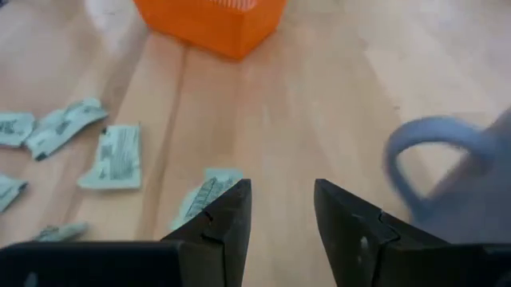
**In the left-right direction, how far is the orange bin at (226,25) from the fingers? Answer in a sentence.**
The side offset from the fingertips to the orange bin at (226,25) works out to 3.7 cm to the left.

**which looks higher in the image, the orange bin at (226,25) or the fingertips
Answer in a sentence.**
In the image, the orange bin at (226,25) appears higher than the fingertips.

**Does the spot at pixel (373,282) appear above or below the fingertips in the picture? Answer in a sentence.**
In the picture, the spot at pixel (373,282) is below the fingertips.

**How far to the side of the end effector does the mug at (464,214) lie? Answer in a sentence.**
Measured left/right from the fingertips, the mug at (464,214) sits 7.6 cm to the right.

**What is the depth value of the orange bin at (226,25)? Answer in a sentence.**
The range from the camera to the orange bin at (226,25) is 22.4 cm.

